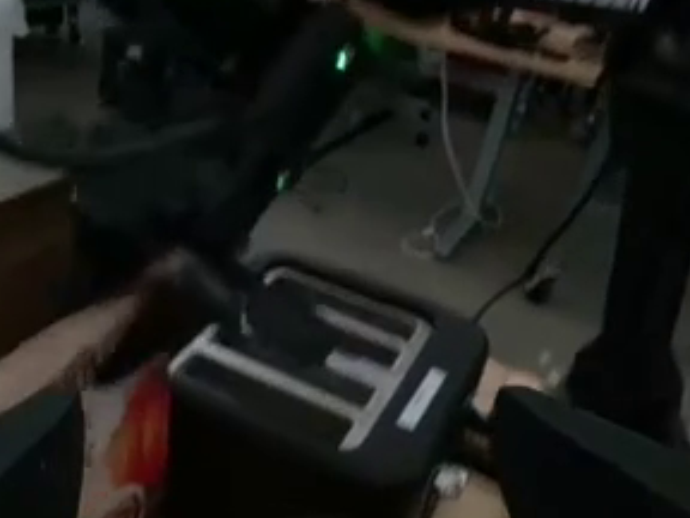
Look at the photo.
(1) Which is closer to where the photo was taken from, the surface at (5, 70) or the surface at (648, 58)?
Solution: the surface at (648, 58)
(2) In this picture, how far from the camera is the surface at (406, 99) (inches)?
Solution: 168.5in
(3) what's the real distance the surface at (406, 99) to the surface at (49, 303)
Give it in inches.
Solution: 157.1in
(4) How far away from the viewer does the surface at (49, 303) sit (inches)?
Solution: 16.4in
